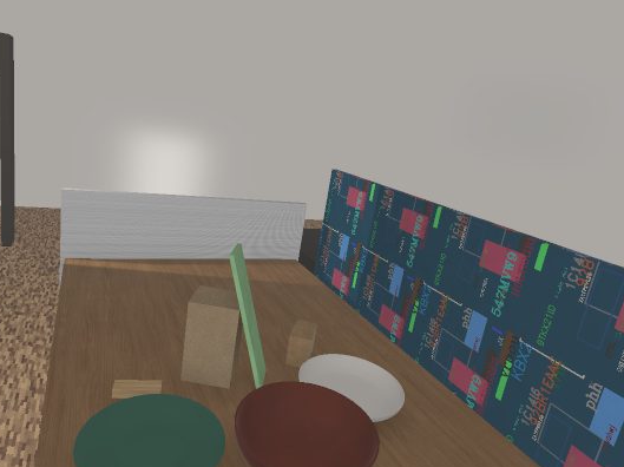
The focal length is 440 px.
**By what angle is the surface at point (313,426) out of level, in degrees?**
36 deg

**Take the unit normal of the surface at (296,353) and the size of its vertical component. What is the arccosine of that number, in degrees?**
90 deg

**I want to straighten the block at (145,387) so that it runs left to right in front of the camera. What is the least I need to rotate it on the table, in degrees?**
14 deg

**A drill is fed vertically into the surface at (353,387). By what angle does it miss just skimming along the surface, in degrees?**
90 deg

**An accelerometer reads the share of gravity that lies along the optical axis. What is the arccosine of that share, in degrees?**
76 deg

